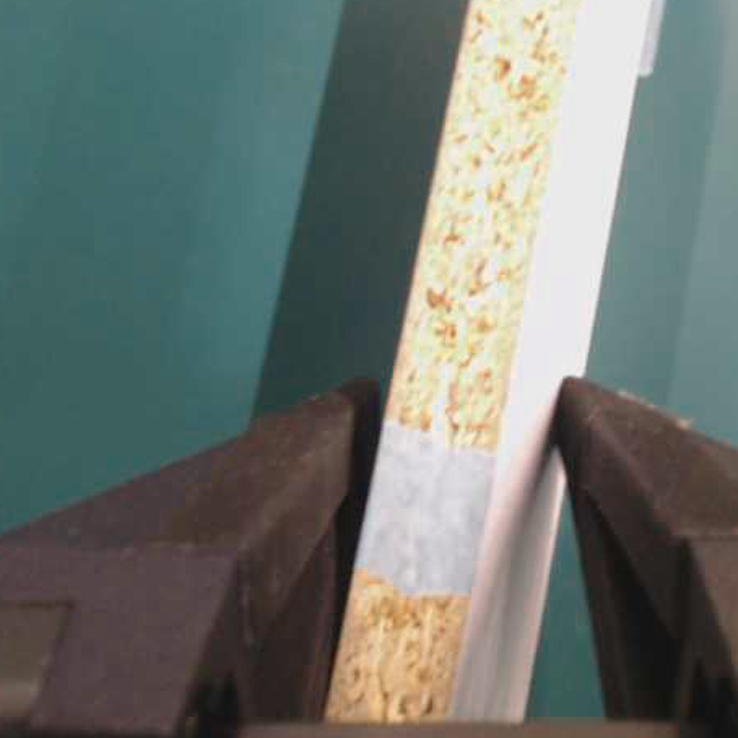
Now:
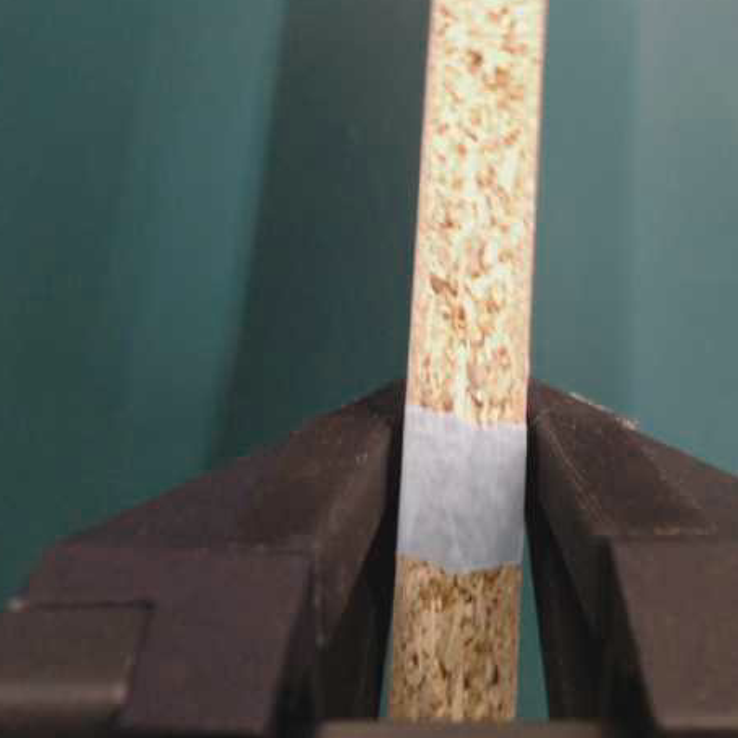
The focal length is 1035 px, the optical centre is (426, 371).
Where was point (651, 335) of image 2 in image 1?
[687, 375]
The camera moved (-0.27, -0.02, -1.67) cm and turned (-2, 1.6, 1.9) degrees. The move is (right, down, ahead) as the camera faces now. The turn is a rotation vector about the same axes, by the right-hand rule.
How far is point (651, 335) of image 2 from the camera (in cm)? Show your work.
In image 1: (687, 375)
Lens distortion: small
With the camera's turn undone = (687, 375) rotated by (2, -1.6, -1.9) degrees = (656, 331)
Disparity in x = 656 - 651 = 5 px, too small to triangulate
Depth ≈ 20.2 cm
